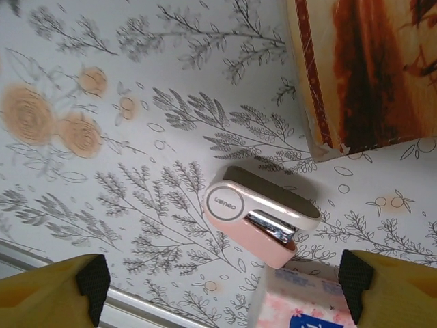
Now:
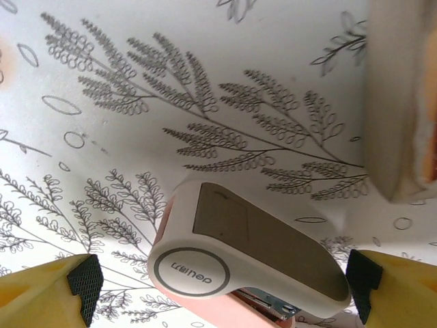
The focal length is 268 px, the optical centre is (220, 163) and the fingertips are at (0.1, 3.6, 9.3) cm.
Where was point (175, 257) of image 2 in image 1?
[216, 193]
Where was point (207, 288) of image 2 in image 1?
[234, 213]
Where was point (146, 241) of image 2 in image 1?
[192, 206]
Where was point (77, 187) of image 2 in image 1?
[157, 172]
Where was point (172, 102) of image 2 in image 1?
[207, 122]
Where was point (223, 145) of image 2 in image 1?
[233, 144]
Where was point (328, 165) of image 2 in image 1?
[290, 152]
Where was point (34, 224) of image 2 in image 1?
[131, 196]
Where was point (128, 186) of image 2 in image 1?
[184, 170]
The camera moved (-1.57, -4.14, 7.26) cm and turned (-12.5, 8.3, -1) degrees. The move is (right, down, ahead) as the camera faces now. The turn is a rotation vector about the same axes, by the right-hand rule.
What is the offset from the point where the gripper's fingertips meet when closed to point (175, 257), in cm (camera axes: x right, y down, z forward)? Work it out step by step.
Same point in image 1: (216, 193)
Lens distortion: small
Without the rotation = (216, 193) rotated by (12.5, -8.3, 1) degrees = (177, 134)
Parallax in y = 134 - 257 = -123 px
Pixels from centre = 134 - 163 = -29 px
Depth = (focal length * move down - pixels from centre * move ahead) / parallax = (268 * (-4.14) - (-29) * 7.26) / (-123) = (-1109.52 - (-210.54)) / (-123) = -898.98 / (-123) = 7.3 cm
Right of the camera = (x - centre x) * depth / focal length = (175 - 220) * 7.3 / 268 = -1.2 cm
Down from the camera = (y - centre y) * depth / focal length = (257 - 163) * 7.3 / 268 = 2.6 cm
Offset = (right, down, depth) - fingertips = (-1.2, 2.6, 7.3) - (0.1, 3.6, 9.3) = (-1.3, -1.0, -2.0) cm
Between the fingers? maybe
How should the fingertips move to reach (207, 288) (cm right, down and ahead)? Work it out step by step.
Same point in image 1: (234, 213)
Lens distortion: small
Without the rotation = (234, 213) rotated by (12.5, -8.3, 1) degrees = (195, 154)
Parallax in y = 154 - 288 = -134 px
Pixels from centre = 154 - 163 = -9 px
Depth = (focal length * move down - pixels from centre * move ahead) / parallax = (268 * (-4.14) - (-9) * 7.26) / (-134) = (-1109.52 - (-65.34)) / (-134) = -1044.18 / (-134) = 7.8 cm
Right of the camera = (x - centre x) * depth / focal length = (207 - 220) * 7.8 / 268 = -0.4 cm
Down from the camera = (y - centre y) * depth / focal length = (288 - 163) * 7.8 / 268 = 3.6 cm
Offset = (right, down, depth) - fingertips = (-0.4, 3.6, 7.8) - (0.1, 3.6, 9.3) = (-0.5, 0.0, -1.5) cm
Between the fingers? yes
